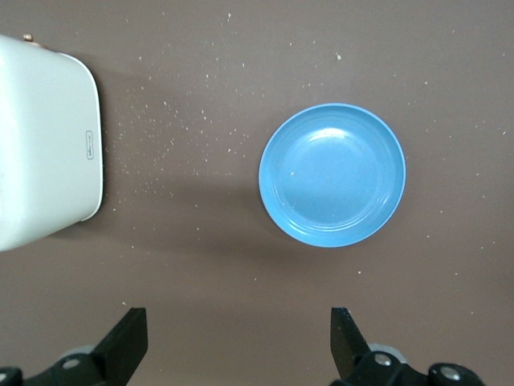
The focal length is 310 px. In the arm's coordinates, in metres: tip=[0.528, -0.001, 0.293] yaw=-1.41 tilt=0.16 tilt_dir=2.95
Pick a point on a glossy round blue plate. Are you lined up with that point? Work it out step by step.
Glossy round blue plate: at (331, 174)
Going straight down, the gripper lands at: (262, 195)
Error right in the picture ≈ 0.096 m
Error up in the picture ≈ 0.026 m
Picture right, in the arm's axes = (cos(yaw), sin(yaw)) = (cos(-1.41), sin(-1.41)) = (0.160, -0.987)
Picture up, in the arm's axes = (-sin(yaw), cos(yaw)) = (0.987, 0.160)
Move = error right × picture right + error up × picture up = 0.096 × (0.160, -0.987) + 0.026 × (0.987, 0.160) = (0.041, -0.091) m
New position = tip + move = (0.528, -0.001) + (0.041, -0.091) = (0.569, -0.092) m
Distance to move = √(0.041² + (-0.091)²) = 0.100 m
Lined up (within 0.02 m)? 0.100 ≥ 0.02, so no
